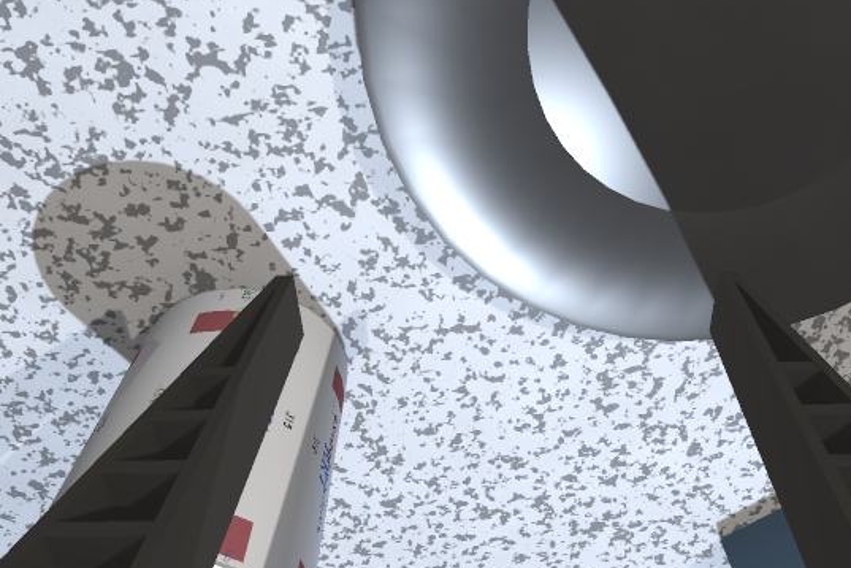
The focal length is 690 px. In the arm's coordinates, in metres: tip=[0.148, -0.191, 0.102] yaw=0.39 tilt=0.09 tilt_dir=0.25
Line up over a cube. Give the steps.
Cube: at (764, 549)
Spot straight below the gripper: (478, 118)
Gap right in the picture ≈ 0.130 m
Gap up in the picture ≈ -0.222 m
Picture right, in the arm's axes = (cos(yaw), sin(yaw)) = (cos(0.39), sin(0.39)) = (0.925, 0.380)
Picture up, in the arm's axes = (-sin(yaw), cos(yaw)) = (-0.380, 0.925)
Move = gap right × picture right + gap up × picture up = 0.130 × (0.925, 0.380) + (-0.222) × (-0.380, 0.925) = (0.205, -0.156) m
Goal = tip + move = (0.148, -0.191) + (0.205, -0.156) = (0.353, -0.347) m
Length of the move = √(0.205² + (-0.156)²) = 0.258 m
Lined up before the move (within 0.02 m)? 0.258 ≥ 0.02, so no
